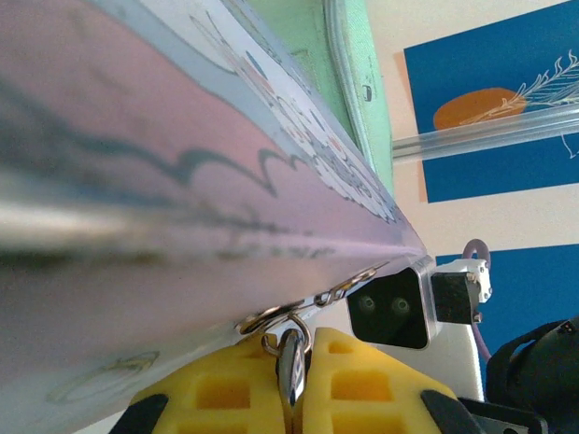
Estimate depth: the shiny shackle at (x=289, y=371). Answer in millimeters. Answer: 68 mm
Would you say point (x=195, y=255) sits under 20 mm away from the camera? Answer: No
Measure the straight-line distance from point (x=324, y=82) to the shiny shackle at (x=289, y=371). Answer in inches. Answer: 10.5 in
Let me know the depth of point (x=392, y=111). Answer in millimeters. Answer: 671 mm
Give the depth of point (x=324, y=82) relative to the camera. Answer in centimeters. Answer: 29.6 cm
